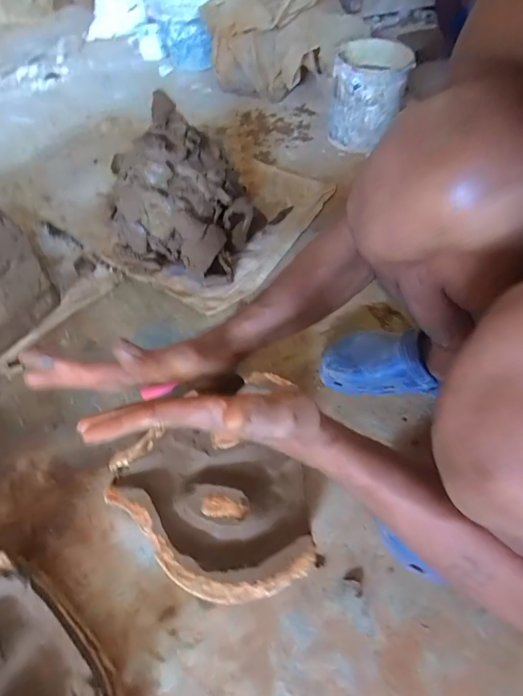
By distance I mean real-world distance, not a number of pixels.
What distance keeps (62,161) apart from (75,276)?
15.39 inches

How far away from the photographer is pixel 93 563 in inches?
19.52

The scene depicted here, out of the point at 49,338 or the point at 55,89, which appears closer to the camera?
the point at 49,338

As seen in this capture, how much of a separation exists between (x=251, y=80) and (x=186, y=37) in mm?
269

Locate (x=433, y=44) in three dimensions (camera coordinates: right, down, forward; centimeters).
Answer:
(47.6, -84.0, 104.6)

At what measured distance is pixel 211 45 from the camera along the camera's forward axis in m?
1.107

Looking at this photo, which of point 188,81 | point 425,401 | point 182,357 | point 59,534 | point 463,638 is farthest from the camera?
point 188,81

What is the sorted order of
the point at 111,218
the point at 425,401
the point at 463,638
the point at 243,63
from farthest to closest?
the point at 243,63
the point at 111,218
the point at 425,401
the point at 463,638

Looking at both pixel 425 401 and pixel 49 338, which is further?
pixel 49 338

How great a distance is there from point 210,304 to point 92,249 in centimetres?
29.8

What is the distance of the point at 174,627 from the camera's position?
0.453 m

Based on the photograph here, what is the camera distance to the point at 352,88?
844 millimetres

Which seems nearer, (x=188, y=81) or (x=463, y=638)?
(x=463, y=638)

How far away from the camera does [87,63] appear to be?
4.178 feet

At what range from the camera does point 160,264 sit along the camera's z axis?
2.403 ft

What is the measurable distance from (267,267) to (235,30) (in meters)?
0.695

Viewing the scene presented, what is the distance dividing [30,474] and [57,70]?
4.516 ft

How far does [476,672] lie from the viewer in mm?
420

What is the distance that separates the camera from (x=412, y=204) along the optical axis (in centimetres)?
22.1

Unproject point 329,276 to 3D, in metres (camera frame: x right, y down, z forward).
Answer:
(0.069, -0.073, 0.382)

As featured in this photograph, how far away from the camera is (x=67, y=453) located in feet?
1.860

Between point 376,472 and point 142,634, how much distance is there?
1.228 ft

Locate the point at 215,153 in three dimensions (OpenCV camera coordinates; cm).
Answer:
(-9.0, -37.6, 73.0)
